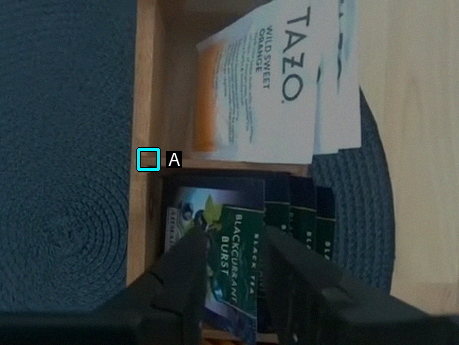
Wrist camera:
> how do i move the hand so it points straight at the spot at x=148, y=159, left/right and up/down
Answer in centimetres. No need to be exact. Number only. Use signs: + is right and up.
[-3, +2]
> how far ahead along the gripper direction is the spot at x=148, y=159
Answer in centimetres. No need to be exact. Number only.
5
